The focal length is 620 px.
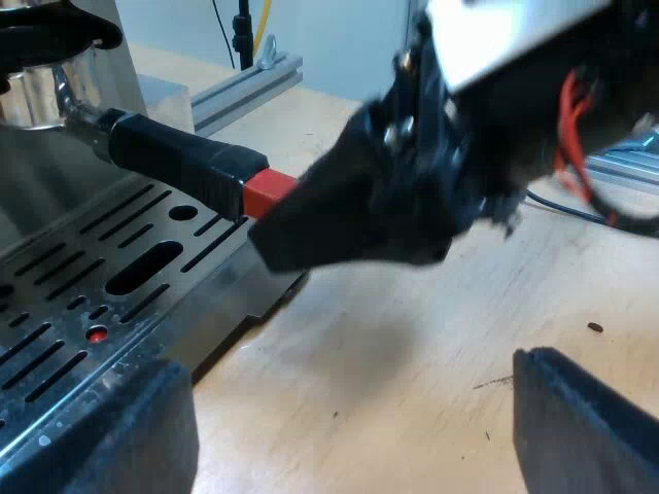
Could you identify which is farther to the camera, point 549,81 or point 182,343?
point 182,343

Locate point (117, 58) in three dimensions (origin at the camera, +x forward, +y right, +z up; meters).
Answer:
(0.408, -0.142, 0.132)

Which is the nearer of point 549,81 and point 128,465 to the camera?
point 128,465

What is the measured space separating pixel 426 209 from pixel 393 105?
61 mm

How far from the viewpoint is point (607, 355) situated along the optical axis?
40.3 cm

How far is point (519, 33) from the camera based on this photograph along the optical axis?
7.27 inches

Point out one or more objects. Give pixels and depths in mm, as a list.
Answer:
- aluminium rail (247,87): 662 mm
- wooden table (412,371): 386 mm
- slotted drip tray (62,309): 337 mm
- metal holder (37,93): 278 mm

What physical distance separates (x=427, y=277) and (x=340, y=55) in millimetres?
794

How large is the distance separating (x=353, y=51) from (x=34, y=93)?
926 mm

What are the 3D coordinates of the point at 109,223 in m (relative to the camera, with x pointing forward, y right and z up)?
(0.401, -0.146, 0.025)

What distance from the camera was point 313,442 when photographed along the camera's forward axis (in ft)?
1.123

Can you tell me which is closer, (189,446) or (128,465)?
(128,465)

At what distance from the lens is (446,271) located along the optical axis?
46.7cm

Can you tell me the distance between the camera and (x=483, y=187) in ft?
0.659

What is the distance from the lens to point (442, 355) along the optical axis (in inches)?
15.64

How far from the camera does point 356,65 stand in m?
1.147

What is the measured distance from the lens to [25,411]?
283mm

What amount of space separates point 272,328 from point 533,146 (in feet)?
0.824
